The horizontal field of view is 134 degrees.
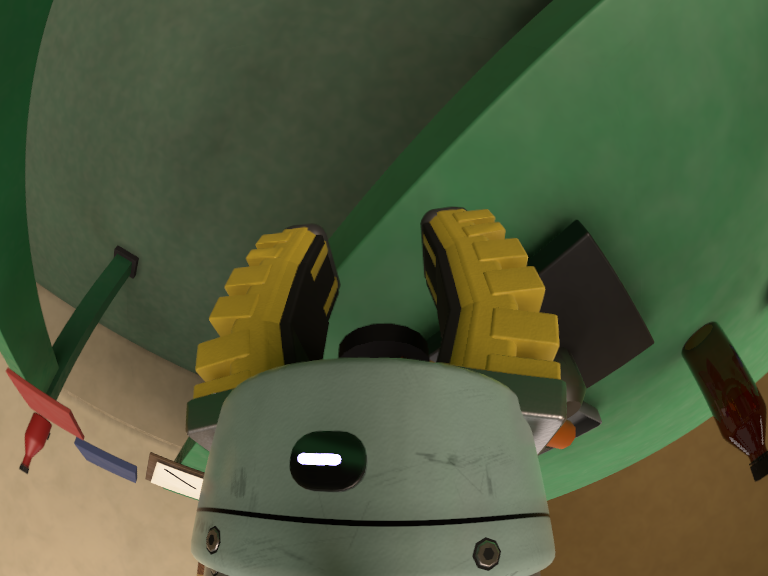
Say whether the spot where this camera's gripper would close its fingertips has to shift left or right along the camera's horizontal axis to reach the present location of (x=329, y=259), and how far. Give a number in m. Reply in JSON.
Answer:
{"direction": "left", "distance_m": 0.018}

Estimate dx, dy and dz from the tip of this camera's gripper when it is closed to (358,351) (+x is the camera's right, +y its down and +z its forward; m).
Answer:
(-0.007, 0.030, -0.004)

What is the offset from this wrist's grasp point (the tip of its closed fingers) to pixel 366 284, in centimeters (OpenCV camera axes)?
(-0.8, 0.5, 8.4)

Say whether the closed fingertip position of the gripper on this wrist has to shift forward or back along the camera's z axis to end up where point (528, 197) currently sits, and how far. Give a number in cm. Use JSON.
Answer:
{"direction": "forward", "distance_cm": 4.4}

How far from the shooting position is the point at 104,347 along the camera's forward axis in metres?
1.45

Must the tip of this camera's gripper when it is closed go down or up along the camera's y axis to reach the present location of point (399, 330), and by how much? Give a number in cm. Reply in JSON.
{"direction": "down", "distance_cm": 2.3}

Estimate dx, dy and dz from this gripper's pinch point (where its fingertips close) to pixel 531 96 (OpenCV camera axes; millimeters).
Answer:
(72, -83, 7)

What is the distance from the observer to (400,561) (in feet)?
0.09

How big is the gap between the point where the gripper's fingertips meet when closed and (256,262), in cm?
4.3

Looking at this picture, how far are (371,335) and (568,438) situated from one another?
16.5 centimetres

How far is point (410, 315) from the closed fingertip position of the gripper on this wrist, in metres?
0.11

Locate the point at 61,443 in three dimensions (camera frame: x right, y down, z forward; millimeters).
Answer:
(-1711, 825, 983)

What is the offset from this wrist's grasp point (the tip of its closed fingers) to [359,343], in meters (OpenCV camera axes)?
(-0.006, 0.027, -0.006)

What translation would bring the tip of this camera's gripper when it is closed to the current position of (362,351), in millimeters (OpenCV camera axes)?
(-5, 30, -4)

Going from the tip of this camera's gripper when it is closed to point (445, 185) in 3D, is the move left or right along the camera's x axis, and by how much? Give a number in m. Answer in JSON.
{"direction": "right", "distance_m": 0.034}

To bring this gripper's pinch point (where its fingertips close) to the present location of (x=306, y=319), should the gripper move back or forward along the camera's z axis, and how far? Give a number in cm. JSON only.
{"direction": "back", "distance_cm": 2.3}

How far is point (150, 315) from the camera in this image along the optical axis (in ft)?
4.74

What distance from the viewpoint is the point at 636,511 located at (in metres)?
3.26
